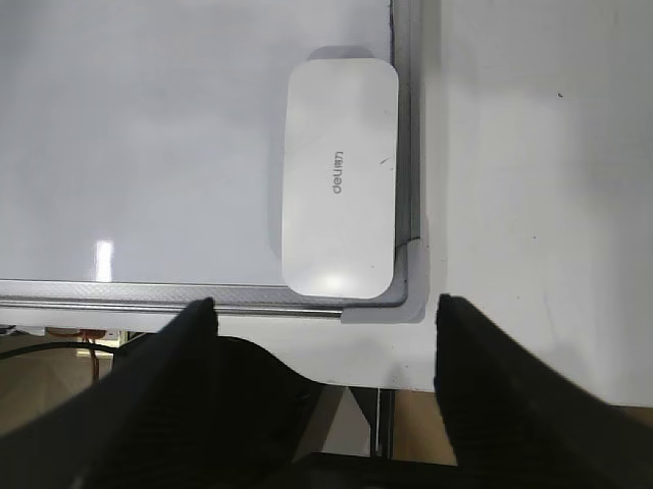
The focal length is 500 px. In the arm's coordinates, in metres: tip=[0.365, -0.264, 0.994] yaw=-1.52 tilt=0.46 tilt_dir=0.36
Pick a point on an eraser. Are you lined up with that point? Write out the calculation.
Eraser: at (339, 178)
Spot straight below the gripper: (359, 276)
Error right in the picture ≈ -0.010 m
Error up in the picture ≈ 0.052 m
Picture right, in the arm's axes = (cos(yaw), sin(yaw)) = (cos(-1.52), sin(-1.52)) = (0.051, -0.999)
Picture up, in the arm's axes = (-sin(yaw), cos(yaw)) = (0.999, 0.051)
Move = error right · picture right + error up · picture up = -0.010 · (0.051, -0.999) + 0.052 · (0.999, 0.051) = (0.051, 0.013) m
Goal = tip + move = (0.365, -0.264) + (0.051, 0.013) = (0.416, -0.251) m
Length of the move = √(0.051² + 0.013²) = 0.053 m
Lined up (within 0.02 m)? 0.053 ≥ 0.02, so no
